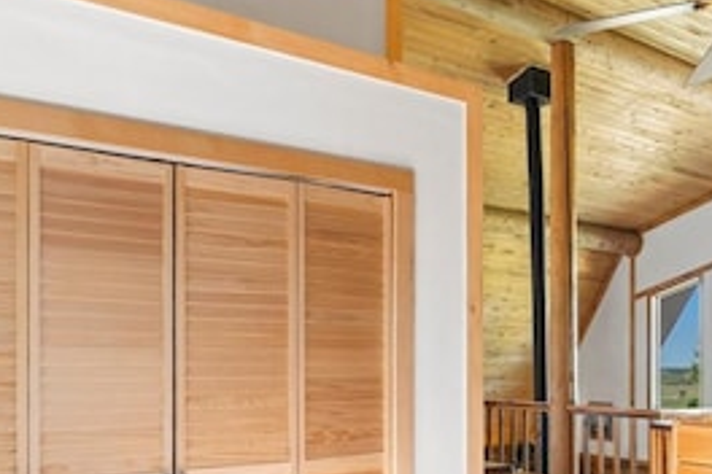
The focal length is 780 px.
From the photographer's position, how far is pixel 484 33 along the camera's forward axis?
17.4 feet

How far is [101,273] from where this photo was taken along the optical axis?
109 inches

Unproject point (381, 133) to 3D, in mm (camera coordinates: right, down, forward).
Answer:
(129, -417, 3409)

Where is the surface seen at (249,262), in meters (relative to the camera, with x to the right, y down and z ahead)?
(-0.38, 0.11, 3.03)

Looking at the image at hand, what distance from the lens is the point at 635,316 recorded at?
26.6ft

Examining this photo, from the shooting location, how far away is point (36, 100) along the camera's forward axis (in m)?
2.75

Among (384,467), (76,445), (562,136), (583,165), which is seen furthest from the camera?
(583,165)

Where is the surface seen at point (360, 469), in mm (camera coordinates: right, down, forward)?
(21, 959, 3137)

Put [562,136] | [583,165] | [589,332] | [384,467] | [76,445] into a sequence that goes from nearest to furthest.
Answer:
1. [76,445]
2. [384,467]
3. [562,136]
4. [583,165]
5. [589,332]

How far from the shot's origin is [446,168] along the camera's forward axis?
356 centimetres

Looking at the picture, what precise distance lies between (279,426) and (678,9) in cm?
208

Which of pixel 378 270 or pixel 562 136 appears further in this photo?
pixel 562 136

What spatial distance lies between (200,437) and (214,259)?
64 cm

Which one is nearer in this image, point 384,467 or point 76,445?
point 76,445

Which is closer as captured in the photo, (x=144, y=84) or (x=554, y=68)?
(x=144, y=84)

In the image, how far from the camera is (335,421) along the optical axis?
3.10 metres

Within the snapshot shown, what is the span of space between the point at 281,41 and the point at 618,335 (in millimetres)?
6274

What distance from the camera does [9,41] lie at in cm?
274

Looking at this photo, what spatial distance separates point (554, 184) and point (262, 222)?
230cm

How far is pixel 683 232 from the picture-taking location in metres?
7.72

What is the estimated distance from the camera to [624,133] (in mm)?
6281

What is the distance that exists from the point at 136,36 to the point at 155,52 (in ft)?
0.24

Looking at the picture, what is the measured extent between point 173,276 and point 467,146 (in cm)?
147
